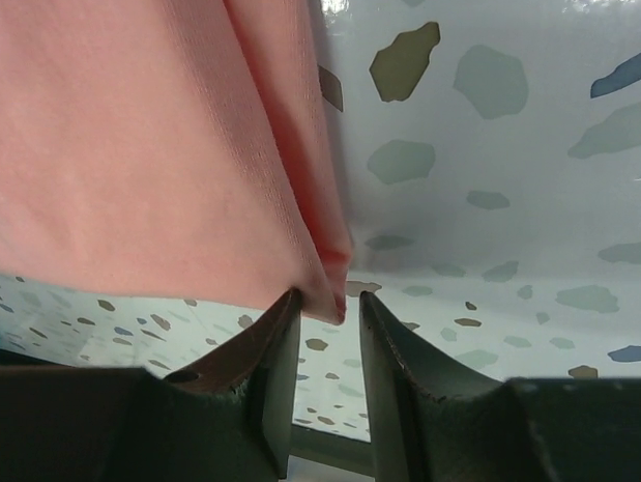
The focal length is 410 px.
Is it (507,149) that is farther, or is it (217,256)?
(217,256)

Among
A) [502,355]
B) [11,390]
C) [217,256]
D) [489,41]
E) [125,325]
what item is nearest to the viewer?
[11,390]

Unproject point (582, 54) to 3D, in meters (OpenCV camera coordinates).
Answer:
(0.052, -0.037, 0.079)

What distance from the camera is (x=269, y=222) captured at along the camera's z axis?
118 mm

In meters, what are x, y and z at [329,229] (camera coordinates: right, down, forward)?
(0.003, -0.004, 0.129)

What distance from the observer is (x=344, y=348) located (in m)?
0.216

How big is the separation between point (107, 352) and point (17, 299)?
0.085m

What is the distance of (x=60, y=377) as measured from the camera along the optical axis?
3.4 centimetres

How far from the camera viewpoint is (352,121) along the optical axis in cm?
10.7

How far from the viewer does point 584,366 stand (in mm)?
164

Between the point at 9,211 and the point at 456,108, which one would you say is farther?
the point at 9,211

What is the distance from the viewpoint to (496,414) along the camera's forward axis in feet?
0.112

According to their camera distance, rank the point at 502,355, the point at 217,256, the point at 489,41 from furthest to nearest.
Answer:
the point at 502,355 → the point at 217,256 → the point at 489,41

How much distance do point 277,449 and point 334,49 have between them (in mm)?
90

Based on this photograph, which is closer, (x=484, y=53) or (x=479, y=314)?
(x=484, y=53)

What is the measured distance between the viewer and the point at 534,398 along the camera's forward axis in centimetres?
3.2

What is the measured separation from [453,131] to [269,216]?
54mm

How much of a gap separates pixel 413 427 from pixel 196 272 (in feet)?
0.362

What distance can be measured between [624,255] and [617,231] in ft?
0.036

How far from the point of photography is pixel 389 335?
9.7 centimetres

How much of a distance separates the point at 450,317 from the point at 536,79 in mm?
103

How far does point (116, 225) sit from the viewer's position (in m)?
0.140

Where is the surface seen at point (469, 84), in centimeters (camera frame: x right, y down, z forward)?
(3.3, -3.5, 9.0)
